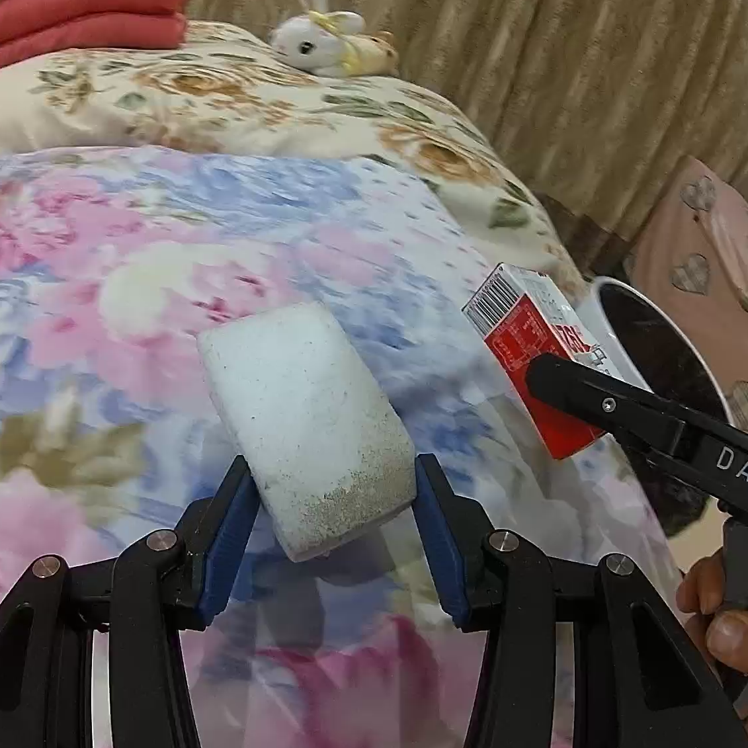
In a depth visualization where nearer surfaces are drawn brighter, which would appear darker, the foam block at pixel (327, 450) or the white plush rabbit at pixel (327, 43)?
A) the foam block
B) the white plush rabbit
B)
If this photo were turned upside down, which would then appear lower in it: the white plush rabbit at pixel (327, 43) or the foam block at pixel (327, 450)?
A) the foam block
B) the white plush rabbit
B)
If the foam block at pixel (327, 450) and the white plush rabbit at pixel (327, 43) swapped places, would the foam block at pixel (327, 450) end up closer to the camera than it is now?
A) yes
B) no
B)
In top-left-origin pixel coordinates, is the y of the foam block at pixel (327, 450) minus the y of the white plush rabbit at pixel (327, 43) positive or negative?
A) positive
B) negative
A)
